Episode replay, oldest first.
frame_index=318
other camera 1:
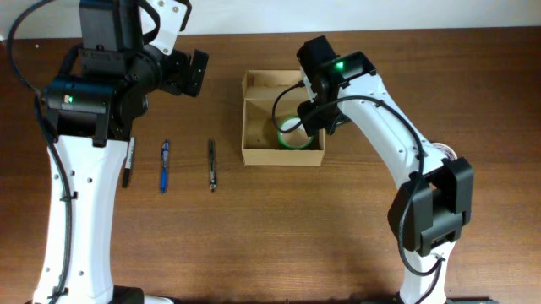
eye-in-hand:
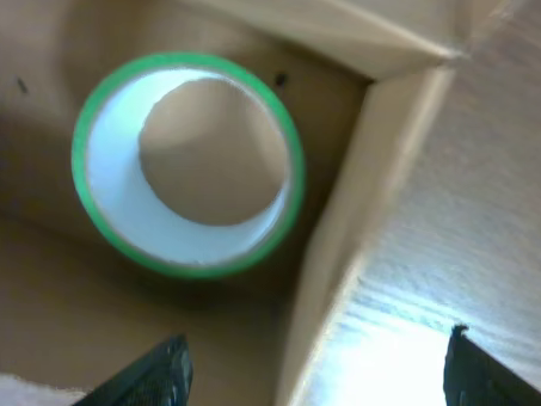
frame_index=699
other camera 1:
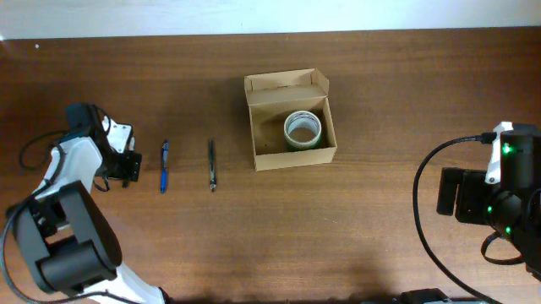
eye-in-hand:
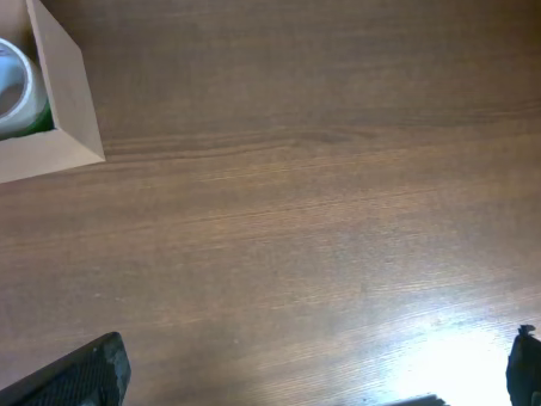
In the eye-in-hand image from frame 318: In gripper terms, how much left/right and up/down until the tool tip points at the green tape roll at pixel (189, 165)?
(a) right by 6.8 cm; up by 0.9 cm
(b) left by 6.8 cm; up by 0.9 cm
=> (b) left by 6.8 cm; up by 0.9 cm
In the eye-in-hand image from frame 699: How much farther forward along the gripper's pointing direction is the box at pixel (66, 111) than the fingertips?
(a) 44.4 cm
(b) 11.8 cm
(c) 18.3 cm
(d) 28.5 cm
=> (d) 28.5 cm
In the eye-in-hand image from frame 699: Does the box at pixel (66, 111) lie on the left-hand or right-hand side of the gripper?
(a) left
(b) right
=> (a) left
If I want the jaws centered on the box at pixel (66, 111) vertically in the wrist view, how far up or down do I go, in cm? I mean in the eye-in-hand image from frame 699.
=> Up by 0.8 cm.
